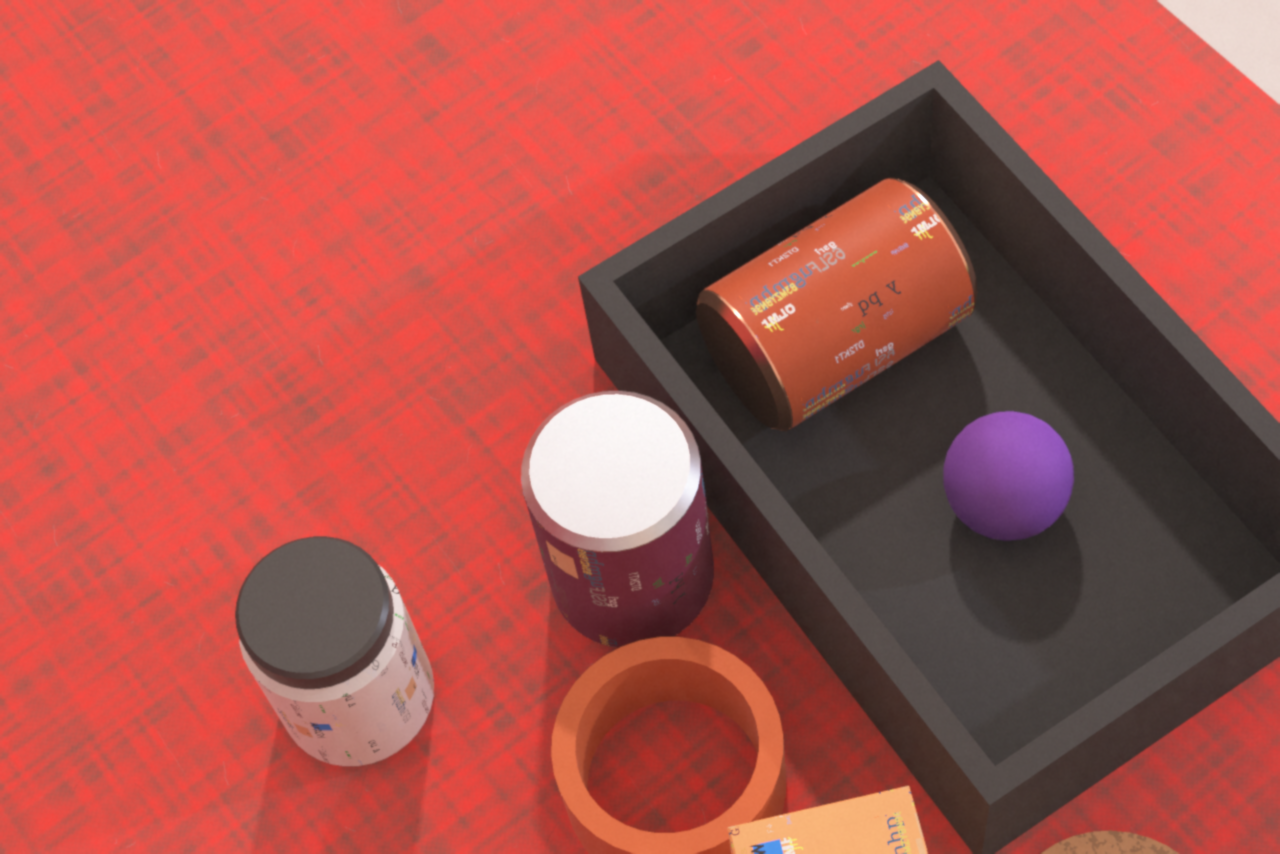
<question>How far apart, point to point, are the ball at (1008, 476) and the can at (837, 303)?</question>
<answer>0.107 meters</answer>
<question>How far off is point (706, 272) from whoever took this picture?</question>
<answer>1.055 meters</answer>
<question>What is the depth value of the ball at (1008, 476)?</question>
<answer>0.971 meters</answer>
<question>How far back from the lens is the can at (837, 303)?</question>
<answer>0.999 meters</answer>
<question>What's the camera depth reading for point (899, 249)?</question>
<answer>1.007 meters</answer>
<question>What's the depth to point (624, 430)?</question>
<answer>0.936 meters</answer>
